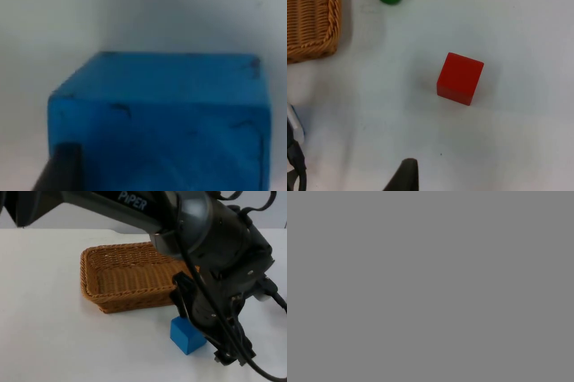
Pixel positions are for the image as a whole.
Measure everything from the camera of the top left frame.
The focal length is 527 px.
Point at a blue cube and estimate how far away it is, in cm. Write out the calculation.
Position in the image: (161, 143)
Edge pixels: (48, 140), (269, 140)
Size in pixels = 269 - 48 = 221 px
Real size: about 4.6 cm
Distance = focal length * real size / size in pixels = 527 * 4.6 / 221 = 11.0 cm
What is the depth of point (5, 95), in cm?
17.2
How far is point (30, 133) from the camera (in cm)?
17.2
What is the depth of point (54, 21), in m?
0.16
